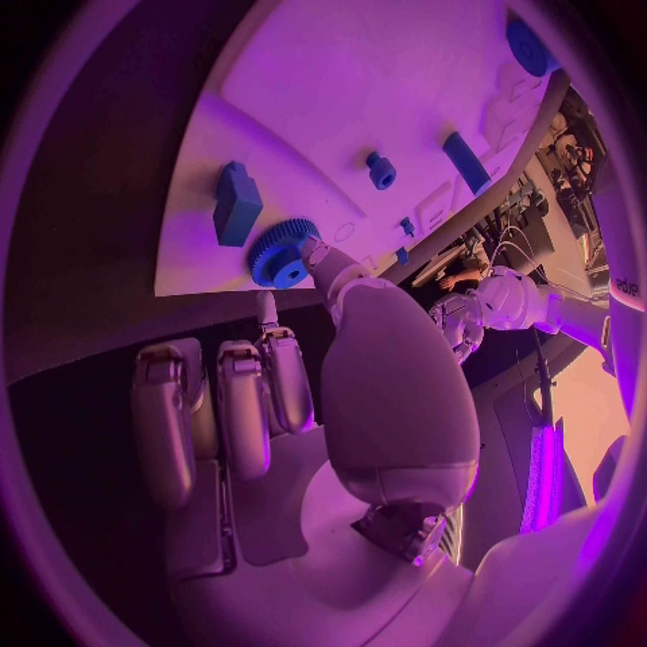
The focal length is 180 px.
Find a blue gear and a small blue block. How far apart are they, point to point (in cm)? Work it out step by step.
Blue gear: pixel (275, 259), depth ≈ 12.8 cm
Small blue block: pixel (239, 205), depth ≈ 5.9 cm
Offset across the image ≈ 0.3 cm
Depth offset = 12.8 - 5.9 = 6.9 cm
Total distance = √(offset across the image² + depth offset²) = √(0.3² + 6.9²) = 6.9 cm
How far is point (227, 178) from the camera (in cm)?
6.2
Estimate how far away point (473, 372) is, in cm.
214.8
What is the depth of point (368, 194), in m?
0.118
